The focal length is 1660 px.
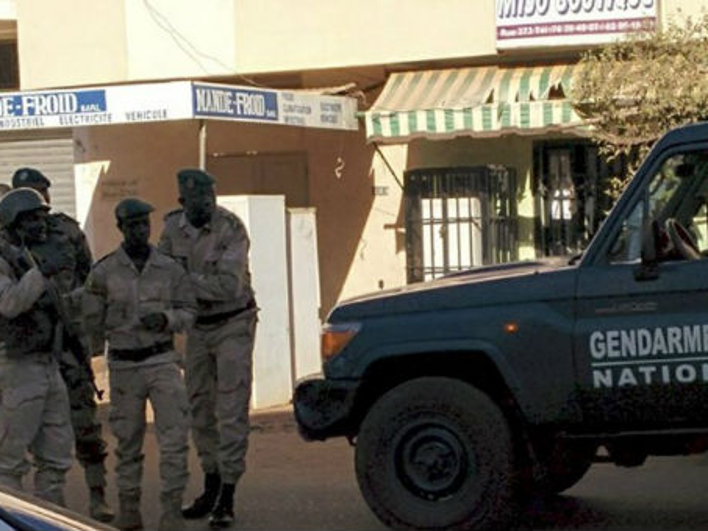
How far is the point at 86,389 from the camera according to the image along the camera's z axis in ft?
29.4

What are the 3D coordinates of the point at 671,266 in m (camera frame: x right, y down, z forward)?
(1.48, 0.00, 7.70)

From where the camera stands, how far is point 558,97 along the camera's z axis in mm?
16447

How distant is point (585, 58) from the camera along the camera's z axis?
49.1ft

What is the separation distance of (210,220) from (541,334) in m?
2.06

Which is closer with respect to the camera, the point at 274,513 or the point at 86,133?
the point at 274,513

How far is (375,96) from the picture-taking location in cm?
1814

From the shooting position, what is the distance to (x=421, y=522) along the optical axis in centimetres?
813

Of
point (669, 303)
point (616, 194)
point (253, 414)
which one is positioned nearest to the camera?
point (669, 303)

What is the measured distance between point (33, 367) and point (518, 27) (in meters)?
9.77

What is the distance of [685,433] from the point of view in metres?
7.75

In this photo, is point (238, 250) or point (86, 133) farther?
point (86, 133)

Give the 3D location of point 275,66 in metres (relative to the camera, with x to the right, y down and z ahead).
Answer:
(-0.85, -2.17, 18.03)

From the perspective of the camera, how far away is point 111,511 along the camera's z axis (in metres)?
9.25

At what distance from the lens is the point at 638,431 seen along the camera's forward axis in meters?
7.82

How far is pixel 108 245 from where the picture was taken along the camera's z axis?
19406mm

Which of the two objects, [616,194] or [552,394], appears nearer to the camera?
[552,394]

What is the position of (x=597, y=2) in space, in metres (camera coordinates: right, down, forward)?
(2.38, -2.57, 16.11)

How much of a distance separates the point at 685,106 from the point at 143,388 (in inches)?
261

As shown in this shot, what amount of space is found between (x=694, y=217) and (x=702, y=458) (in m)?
3.45

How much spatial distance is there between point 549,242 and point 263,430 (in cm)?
530

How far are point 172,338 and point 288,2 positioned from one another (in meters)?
9.97

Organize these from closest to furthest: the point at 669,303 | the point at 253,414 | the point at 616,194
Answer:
the point at 669,303 → the point at 253,414 → the point at 616,194
